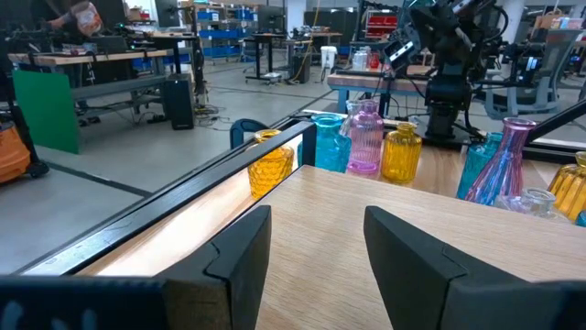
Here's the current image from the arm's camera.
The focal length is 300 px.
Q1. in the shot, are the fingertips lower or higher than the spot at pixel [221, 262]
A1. Higher.

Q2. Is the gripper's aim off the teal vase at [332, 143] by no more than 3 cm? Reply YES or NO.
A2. NO.

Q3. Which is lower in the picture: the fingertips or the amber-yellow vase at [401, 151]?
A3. The fingertips.

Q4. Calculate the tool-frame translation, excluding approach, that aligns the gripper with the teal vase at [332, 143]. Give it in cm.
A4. Right: 4.2 cm; down: 5.6 cm.

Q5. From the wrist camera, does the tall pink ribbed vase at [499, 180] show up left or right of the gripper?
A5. Right.

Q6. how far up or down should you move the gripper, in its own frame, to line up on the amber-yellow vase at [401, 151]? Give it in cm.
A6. Down: 9.2 cm.

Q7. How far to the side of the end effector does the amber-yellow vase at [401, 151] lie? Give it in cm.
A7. Right: 17.0 cm.

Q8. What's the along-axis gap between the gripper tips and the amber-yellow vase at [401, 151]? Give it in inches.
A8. 15.3 in.

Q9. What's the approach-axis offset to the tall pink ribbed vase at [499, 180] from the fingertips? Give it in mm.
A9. 250 mm.

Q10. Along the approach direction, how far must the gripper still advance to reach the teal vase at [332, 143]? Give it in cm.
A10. 30.7 cm.

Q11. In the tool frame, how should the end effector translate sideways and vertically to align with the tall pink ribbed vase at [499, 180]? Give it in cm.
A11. Right: 24.9 cm; down: 8.7 cm.

